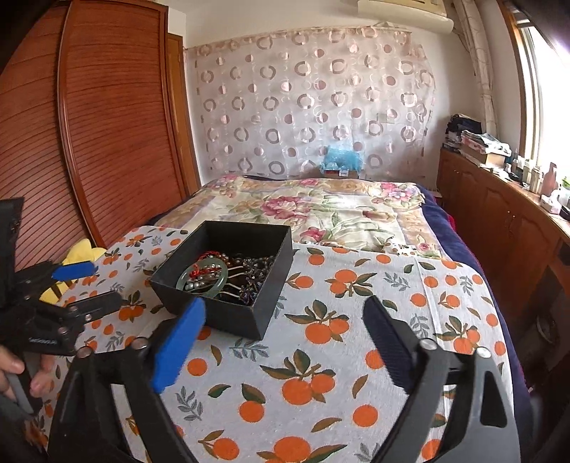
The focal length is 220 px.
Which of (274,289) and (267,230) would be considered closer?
(274,289)

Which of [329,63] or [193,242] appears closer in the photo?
[193,242]

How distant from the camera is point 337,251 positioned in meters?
0.301

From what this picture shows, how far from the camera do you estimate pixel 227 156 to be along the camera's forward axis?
2094 mm

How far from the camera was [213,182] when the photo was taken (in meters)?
1.419

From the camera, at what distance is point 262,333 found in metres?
0.197

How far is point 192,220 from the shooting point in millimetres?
974

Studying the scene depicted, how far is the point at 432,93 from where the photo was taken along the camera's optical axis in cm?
128.0

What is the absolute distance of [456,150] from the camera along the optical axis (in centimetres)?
132.4

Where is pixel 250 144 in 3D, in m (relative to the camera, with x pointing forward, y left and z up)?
(1.977, 0.327, 0.937)

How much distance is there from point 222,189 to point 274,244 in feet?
3.761

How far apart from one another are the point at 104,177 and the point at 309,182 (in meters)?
1.156

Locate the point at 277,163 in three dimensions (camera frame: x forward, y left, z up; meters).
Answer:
(2.037, 0.060, 0.742)

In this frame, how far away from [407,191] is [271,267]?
4.064ft

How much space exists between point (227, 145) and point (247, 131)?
0.866 ft

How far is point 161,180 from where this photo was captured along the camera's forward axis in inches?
43.46

